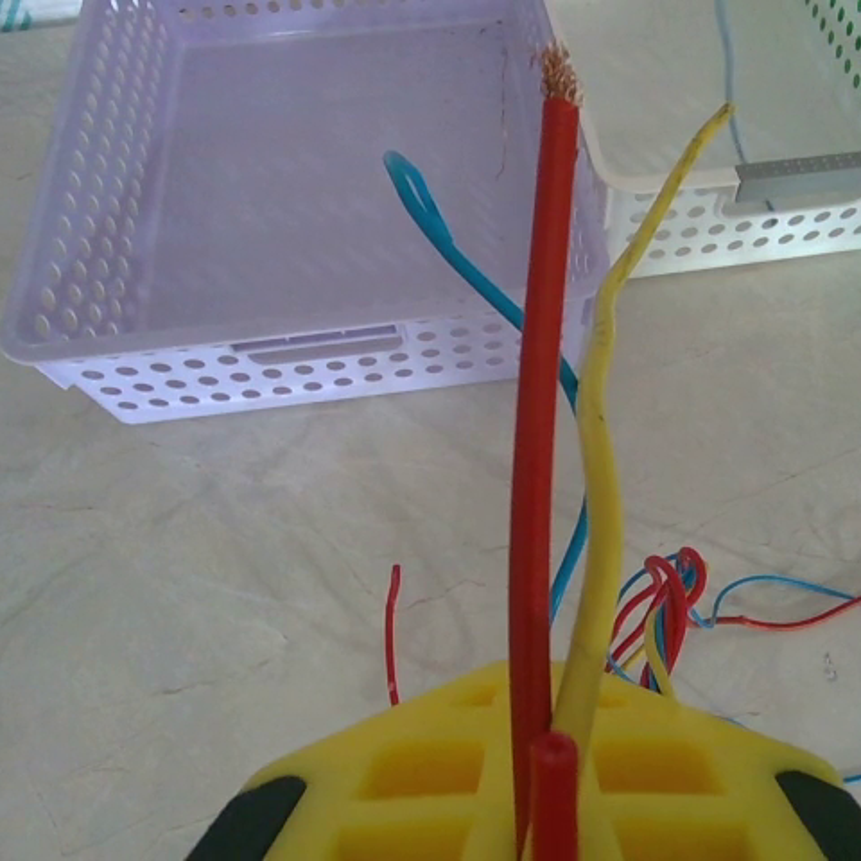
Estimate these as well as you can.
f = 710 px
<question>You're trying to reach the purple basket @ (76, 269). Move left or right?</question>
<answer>left</answer>
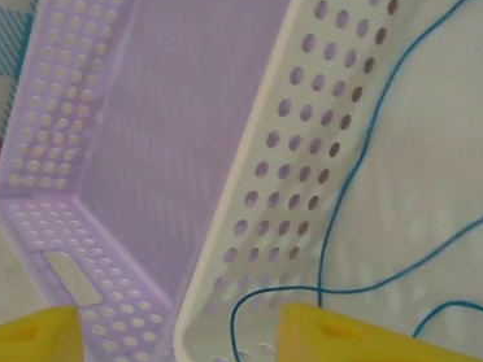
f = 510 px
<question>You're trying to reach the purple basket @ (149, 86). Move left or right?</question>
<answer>left</answer>
